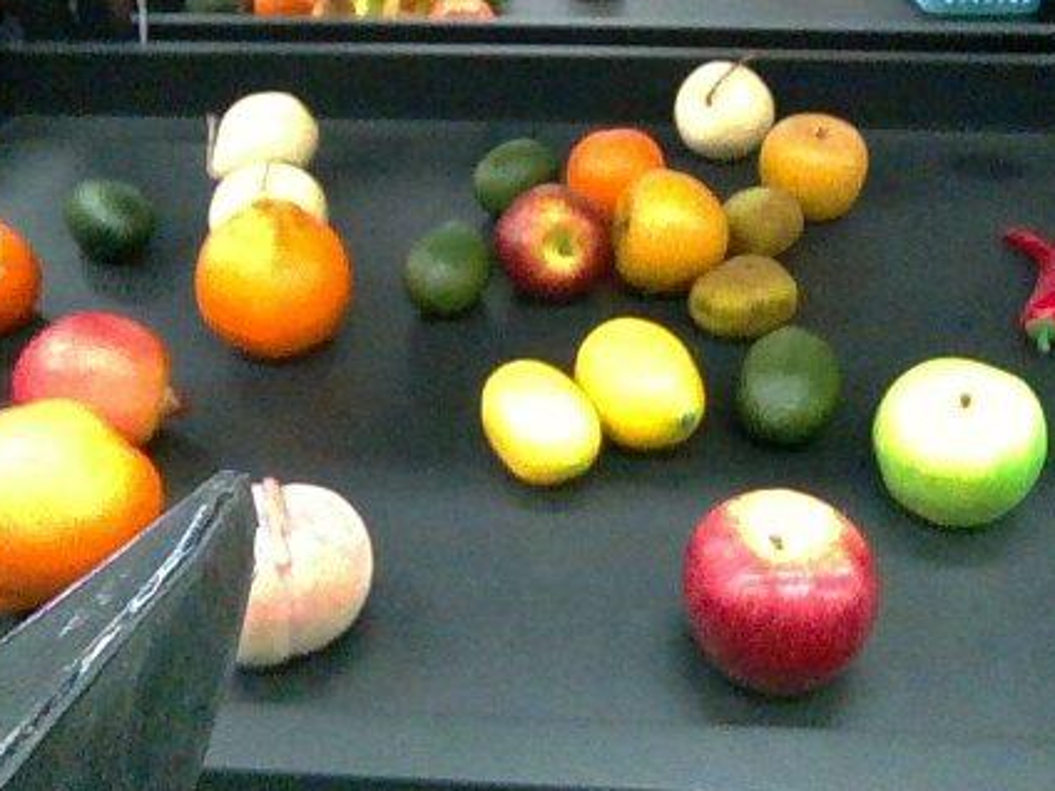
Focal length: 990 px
From the lens, the white gourd is about 423 mm away.
The real width of the lemon is roughly 63 mm.
In camera coordinates, the red chilli has a depth of 707 mm.
To grasp the red apple at (777, 590), the gripper must open about 83 mm.
Comparing how far the black shelf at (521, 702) and the dark green lime are from the camera, the farther is the dark green lime.
